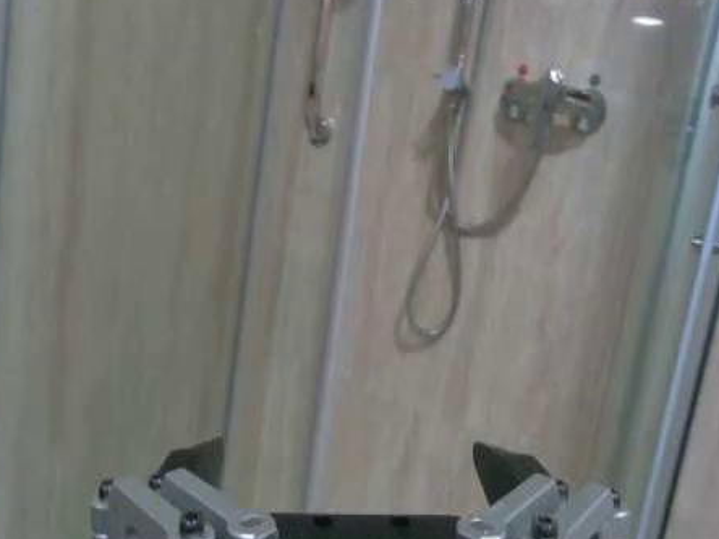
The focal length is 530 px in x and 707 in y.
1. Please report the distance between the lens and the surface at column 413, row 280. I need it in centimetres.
Around 129.6 cm.
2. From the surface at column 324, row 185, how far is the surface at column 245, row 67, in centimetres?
Around 29.3 cm.
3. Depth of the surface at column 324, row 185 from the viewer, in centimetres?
Around 130.9 cm.
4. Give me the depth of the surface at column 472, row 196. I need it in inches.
Around 49.2 in.
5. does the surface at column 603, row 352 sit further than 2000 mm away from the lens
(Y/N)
N.
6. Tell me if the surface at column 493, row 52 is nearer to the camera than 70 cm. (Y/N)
N.
